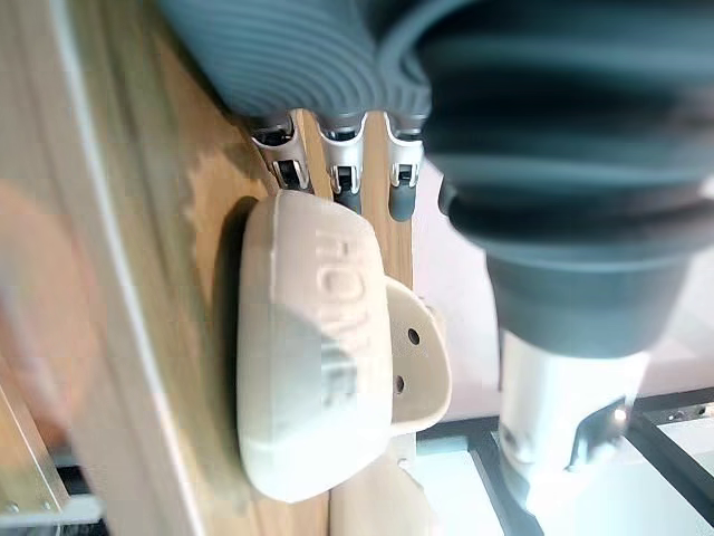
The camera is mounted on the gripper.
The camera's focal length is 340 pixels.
**the depth at the point located at (123, 246)?**
53 mm

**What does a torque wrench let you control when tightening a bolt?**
The tightening torque applied

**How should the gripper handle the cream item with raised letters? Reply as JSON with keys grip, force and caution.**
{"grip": "close the fingers around opposite sides of it", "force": "light to moderate", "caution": "avoid catching the cream piece right next to it"}

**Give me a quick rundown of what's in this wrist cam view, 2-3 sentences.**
A dark, ribbed robot hand with silver finger joints reaches over cream-colored footwear on a wood-look surface. One piece has raised lettering and another part behind it has round holes. A pale area and some dark frame bars show at the lower right.

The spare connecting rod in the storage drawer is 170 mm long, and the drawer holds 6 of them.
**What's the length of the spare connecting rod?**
170 mm

**How distant is the cream slipper located at (314, 367) from the point located at (123, 246)?**
41 mm

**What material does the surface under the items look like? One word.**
Wood

